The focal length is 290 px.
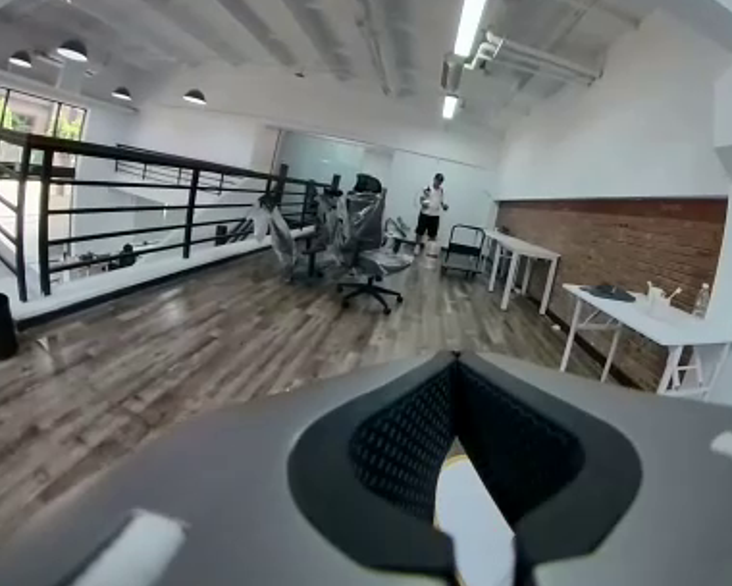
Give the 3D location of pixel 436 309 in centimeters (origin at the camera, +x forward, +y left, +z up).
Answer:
(295.8, -70.1, -18.2)

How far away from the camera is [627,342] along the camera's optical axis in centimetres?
164.5

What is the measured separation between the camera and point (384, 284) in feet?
11.493

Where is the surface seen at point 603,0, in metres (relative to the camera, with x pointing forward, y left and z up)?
(1.040, -1.835, 2.342)

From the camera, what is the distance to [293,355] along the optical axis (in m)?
1.886

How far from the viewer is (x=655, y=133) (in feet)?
3.716

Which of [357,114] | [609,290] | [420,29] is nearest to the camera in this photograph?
[609,290]

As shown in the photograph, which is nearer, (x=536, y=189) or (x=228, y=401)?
(x=228, y=401)

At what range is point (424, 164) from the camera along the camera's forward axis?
186.92 inches

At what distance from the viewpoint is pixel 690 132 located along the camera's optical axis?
831mm

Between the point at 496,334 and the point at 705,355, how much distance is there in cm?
175.2

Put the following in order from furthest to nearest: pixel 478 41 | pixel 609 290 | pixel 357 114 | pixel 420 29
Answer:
1. pixel 357 114
2. pixel 420 29
3. pixel 478 41
4. pixel 609 290

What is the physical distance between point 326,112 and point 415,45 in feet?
6.618

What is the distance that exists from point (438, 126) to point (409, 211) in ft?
5.469

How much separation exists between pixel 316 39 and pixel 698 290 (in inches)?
217.93

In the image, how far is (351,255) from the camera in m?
2.637

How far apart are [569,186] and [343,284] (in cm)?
262.3

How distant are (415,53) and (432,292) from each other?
3.596 m

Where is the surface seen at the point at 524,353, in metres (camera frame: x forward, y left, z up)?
(2.196, -1.257, -0.558)

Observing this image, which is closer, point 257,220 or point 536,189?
point 257,220

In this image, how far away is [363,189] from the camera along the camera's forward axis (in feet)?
9.082

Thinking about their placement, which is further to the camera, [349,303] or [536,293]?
[536,293]

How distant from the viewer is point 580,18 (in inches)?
51.70
